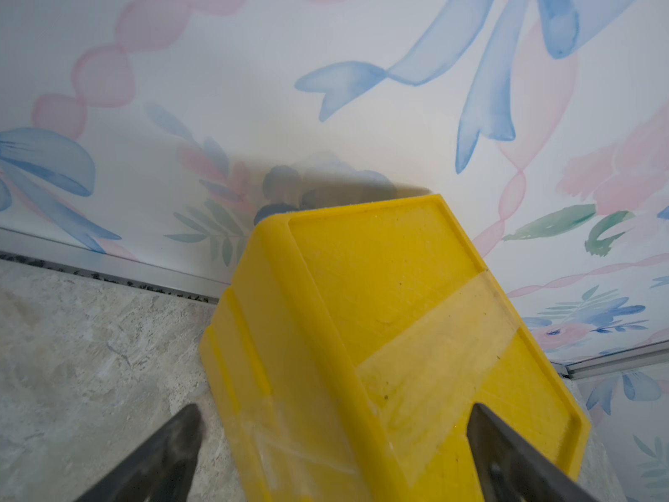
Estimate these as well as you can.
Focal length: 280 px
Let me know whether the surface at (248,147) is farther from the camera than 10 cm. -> yes
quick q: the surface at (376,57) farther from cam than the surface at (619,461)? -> no
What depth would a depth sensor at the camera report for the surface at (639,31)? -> 17.7 cm
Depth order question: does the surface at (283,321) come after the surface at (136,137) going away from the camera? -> no
